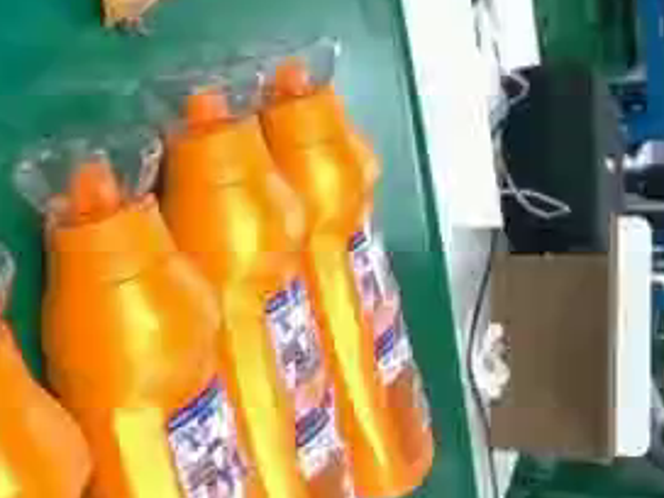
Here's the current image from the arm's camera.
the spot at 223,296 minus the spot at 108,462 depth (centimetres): 7.5
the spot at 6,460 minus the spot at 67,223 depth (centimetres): -8.8
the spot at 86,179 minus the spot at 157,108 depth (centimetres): -10.6
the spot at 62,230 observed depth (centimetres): 43.4
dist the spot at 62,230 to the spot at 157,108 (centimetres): 12.4
